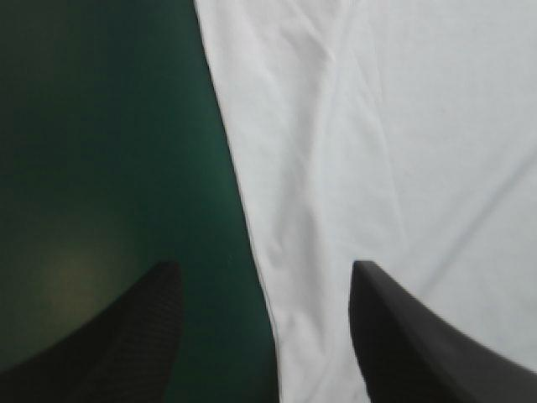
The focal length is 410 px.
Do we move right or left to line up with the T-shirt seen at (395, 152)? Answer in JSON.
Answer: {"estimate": "right"}
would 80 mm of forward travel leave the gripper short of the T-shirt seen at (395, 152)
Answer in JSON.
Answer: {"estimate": true}
